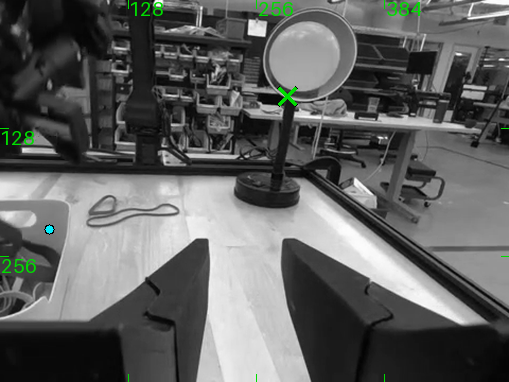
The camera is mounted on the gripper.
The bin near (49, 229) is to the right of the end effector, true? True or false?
False
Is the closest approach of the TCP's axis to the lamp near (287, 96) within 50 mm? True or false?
False
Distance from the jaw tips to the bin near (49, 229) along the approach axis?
Approx. 226 mm
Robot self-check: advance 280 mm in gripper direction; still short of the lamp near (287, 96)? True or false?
True
